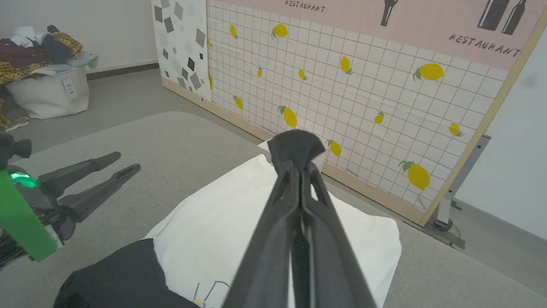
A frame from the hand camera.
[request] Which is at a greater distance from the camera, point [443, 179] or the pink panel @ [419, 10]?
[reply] In terms of distance to the camera, between point [443, 179] and the pink panel @ [419, 10] the larger belongs to point [443, 179].
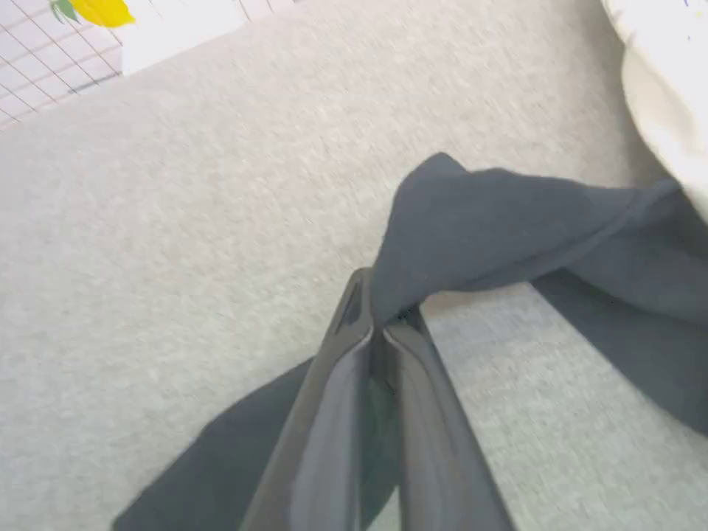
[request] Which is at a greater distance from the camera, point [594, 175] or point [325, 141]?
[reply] In terms of distance to the camera, between point [594, 175] and point [325, 141] the larger belongs to point [325, 141].
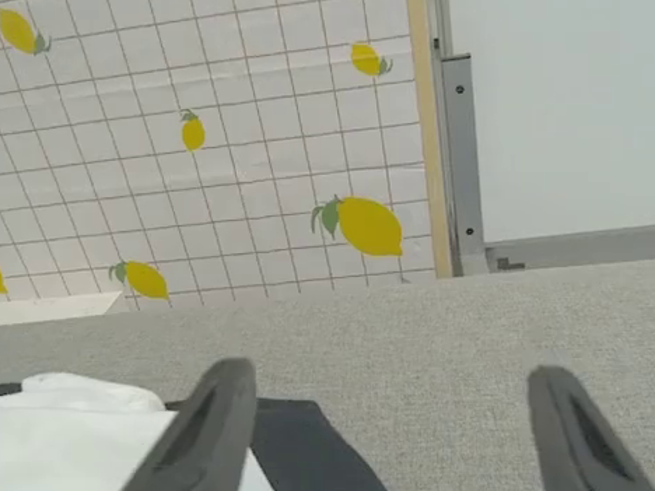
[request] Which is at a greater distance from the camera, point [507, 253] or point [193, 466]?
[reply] In terms of distance to the camera, between point [507, 253] and point [193, 466] the larger belongs to point [507, 253].
